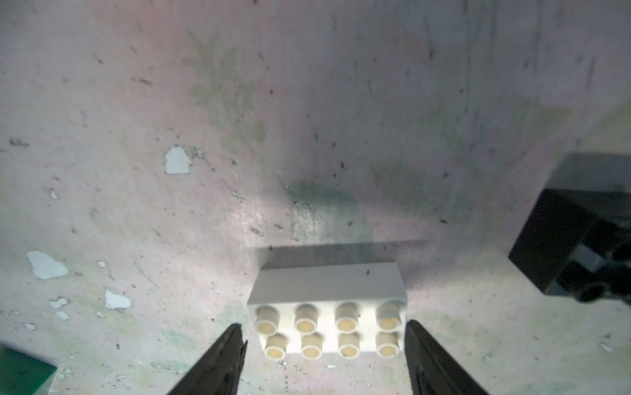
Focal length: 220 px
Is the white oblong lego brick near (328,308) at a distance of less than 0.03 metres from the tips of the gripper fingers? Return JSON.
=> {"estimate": true}
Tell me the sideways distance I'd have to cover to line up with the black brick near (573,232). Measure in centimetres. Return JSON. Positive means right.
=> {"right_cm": 8.4}
